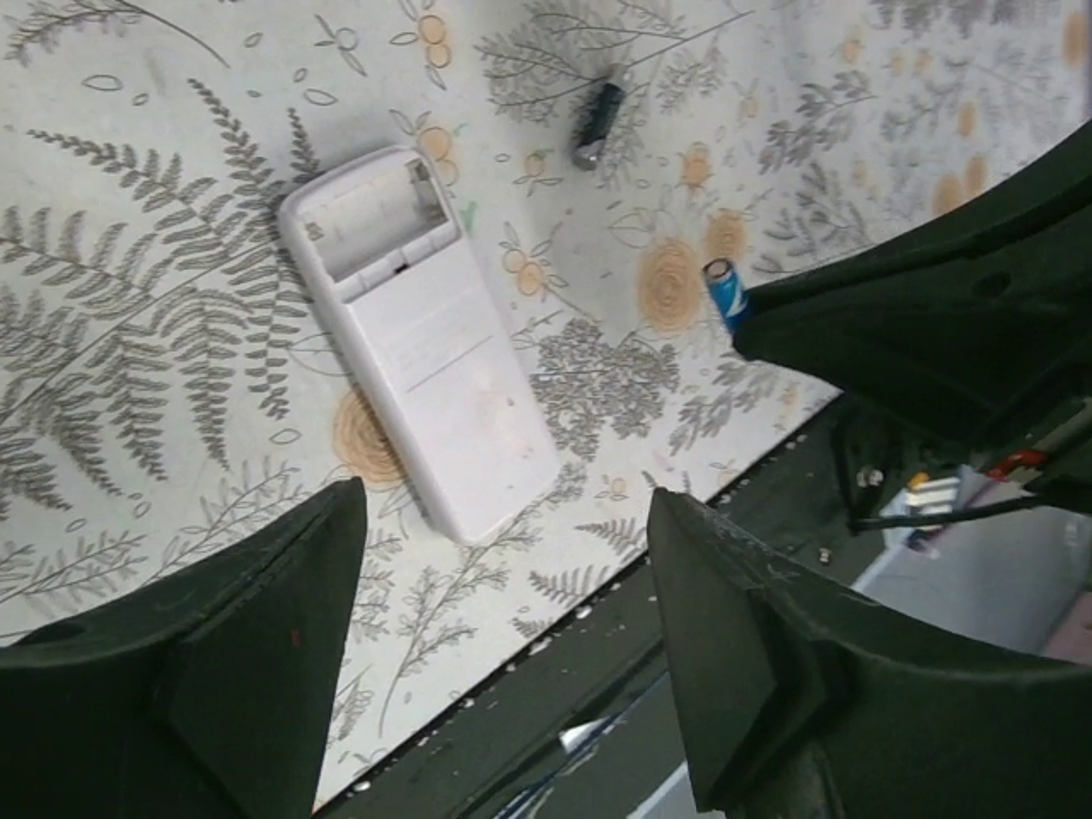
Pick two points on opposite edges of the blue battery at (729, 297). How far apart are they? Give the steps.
True span ~ 2.1 cm
Opposite edges: (714, 262), (740, 322)
Span in the image = sqrt((740 - 714)**2 + (322 - 262)**2) = 65 px
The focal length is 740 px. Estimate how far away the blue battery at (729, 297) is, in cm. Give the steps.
Distance from the camera = focal length * true span / span in the image = 740 * 2.1 / 65 = 23.9 cm
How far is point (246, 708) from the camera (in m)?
0.086
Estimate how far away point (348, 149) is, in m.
0.232
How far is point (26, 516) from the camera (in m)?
0.194
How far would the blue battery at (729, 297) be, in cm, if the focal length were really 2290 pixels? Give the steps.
Distance from the camera = focal length * true span / span in the image = 2290 * 2.1 / 65 = 74.0 cm
